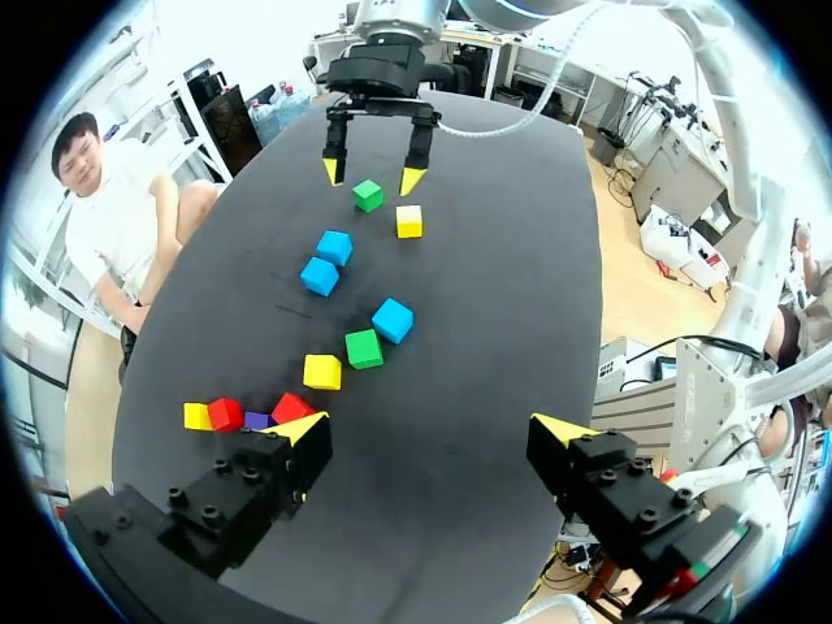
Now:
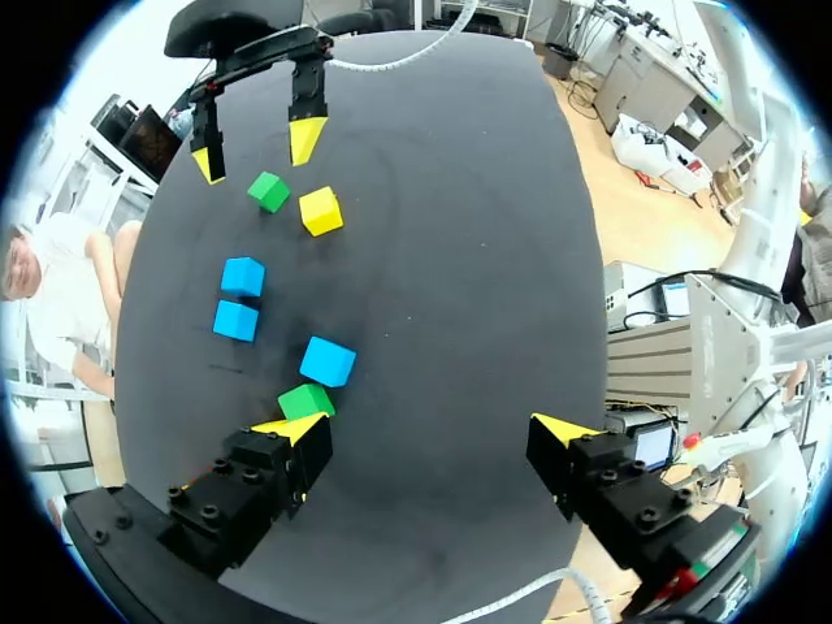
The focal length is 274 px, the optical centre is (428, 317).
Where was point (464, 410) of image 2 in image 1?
[484, 384]
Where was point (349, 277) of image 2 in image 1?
[419, 272]
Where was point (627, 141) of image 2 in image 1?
[654, 231]
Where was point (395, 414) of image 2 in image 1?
[431, 375]
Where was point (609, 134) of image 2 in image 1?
[639, 223]
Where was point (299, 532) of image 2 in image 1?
hidden
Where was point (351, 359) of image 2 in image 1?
[410, 326]
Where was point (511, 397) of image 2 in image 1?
[520, 384]
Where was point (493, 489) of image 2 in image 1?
[493, 458]
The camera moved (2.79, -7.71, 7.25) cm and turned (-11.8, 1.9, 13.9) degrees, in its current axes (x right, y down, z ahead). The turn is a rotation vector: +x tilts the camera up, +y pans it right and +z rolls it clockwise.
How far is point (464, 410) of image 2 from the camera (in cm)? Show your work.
Match in image 1: (484, 384)
Lens distortion: small
Corrected for the turn = (484, 384) rotated by (11.8, -1.9, -13.9) degrees = (481, 313)
Disparity in y = 313 - 410 = -97 px
Pixels from centre = 313 - 317 = -4 px
Depth = (focal length × move down - pixels from centre × move ahead) / disparity = (274 × (-7.71) - (-4) × 7.25) / (-97) = (-2112.54 - (-29)) / (-97) = -2083.54 / (-97) = 21.5 cm
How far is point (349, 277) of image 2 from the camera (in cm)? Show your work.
Match in image 1: (419, 272)
Lens distortion: small
Corrected for the turn = (419, 272) rotated by (11.8, -1.9, -13.9) degrees = (391, 216)
Disparity in y = 216 - 277 = -61 px
Pixels from centre = 216 - 317 = -101 px
Depth = (focal length × move down - pixels from centre × move ahead) / disparity = (274 × (-7.71) - (-101) × 7.25) / (-61) = (-2112.54 - (-732.25)) / (-61) = -1380.29 / (-61) = 22.6 cm
